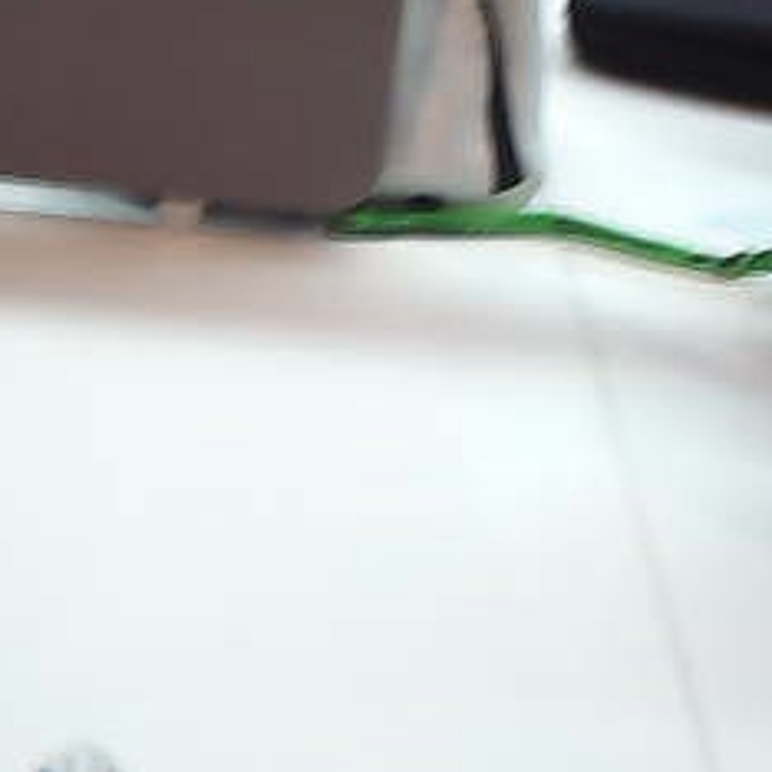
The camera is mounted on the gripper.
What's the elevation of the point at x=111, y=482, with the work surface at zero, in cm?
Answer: 0.0
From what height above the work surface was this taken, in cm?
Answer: 31.9
